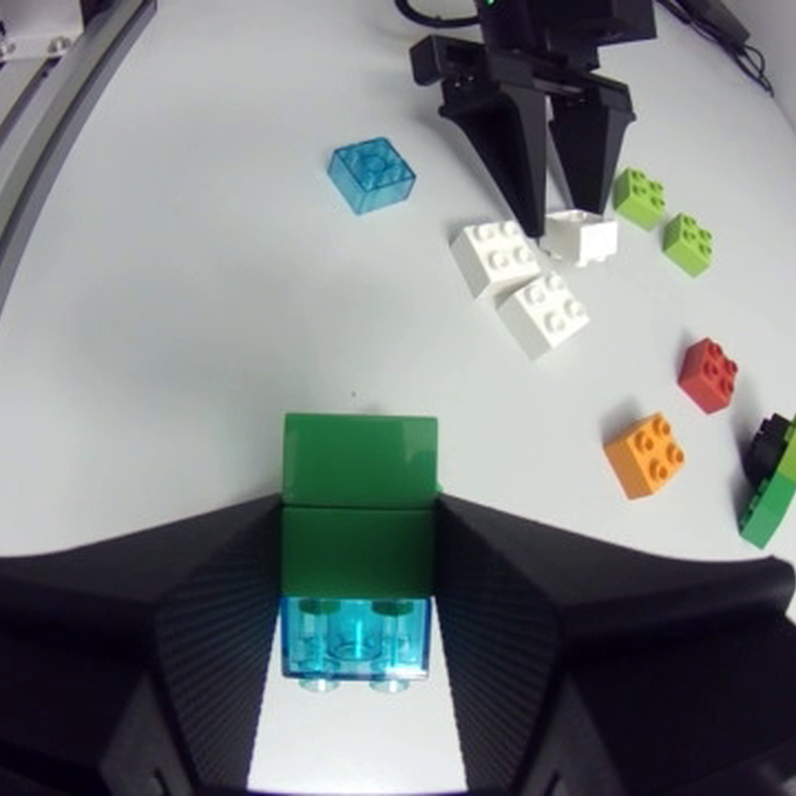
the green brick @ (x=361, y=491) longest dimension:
0.031 metres
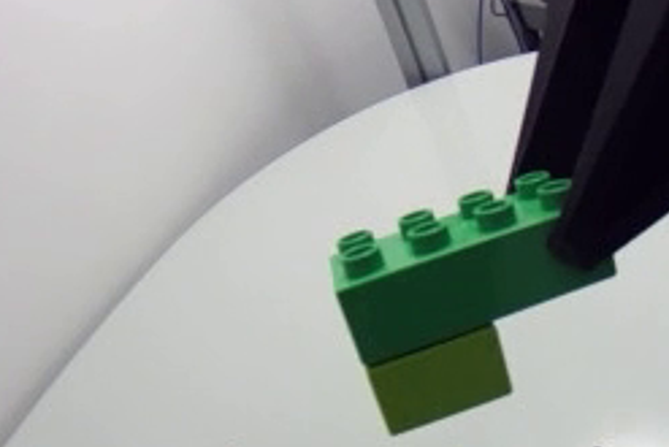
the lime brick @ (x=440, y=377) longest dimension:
0.031 metres
